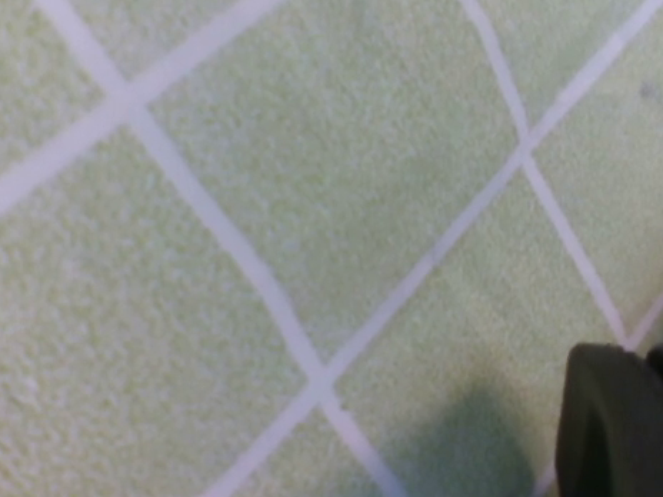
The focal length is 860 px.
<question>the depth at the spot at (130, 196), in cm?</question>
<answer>8.6 centimeters</answer>
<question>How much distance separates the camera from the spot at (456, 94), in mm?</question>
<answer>114 millimeters</answer>
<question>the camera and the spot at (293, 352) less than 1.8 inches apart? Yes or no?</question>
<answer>no</answer>
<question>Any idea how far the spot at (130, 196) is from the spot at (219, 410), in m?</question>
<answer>0.025 meters</answer>
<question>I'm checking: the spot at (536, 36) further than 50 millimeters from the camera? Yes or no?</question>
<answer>yes</answer>
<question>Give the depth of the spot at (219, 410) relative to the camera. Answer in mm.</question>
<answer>92 millimeters</answer>
